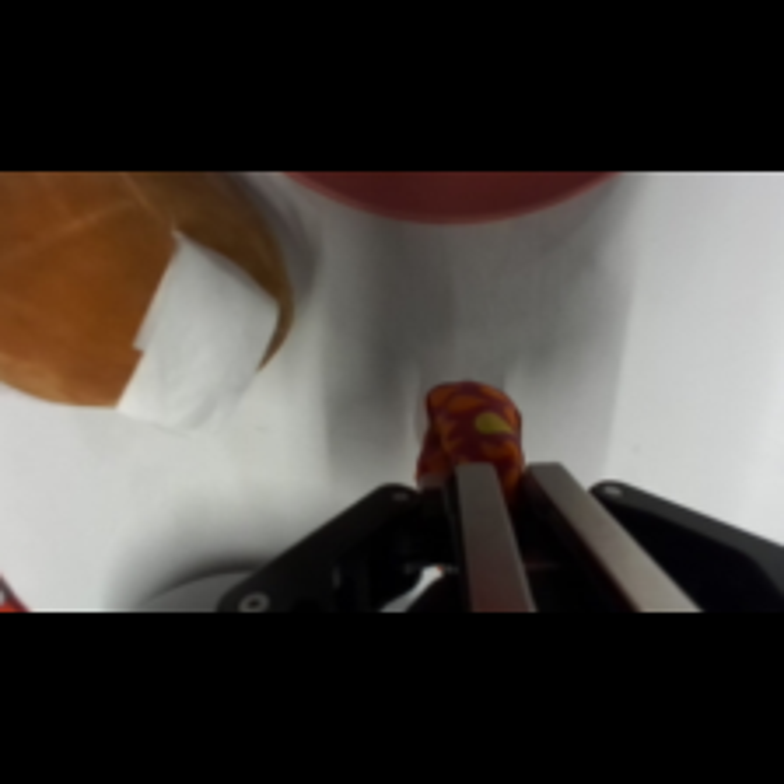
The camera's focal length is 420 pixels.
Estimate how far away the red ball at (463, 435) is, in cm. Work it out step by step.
True span ~ 2.9 cm
Edge pixels: (429, 430), (519, 445)
Apparent span = sqrt((519 - 429)**2 + (445 - 430)**2) = 91 px
Depth = focal length * true span / apparent span = 420 * 2.9 / 91 = 13.4 cm
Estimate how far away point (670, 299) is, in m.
0.178
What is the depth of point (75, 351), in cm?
10.2
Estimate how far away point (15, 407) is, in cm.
18.4
